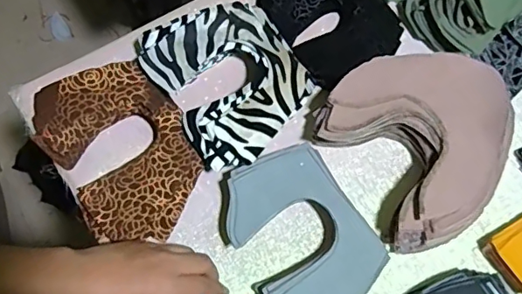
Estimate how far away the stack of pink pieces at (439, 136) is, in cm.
52.7
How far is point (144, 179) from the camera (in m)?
0.512
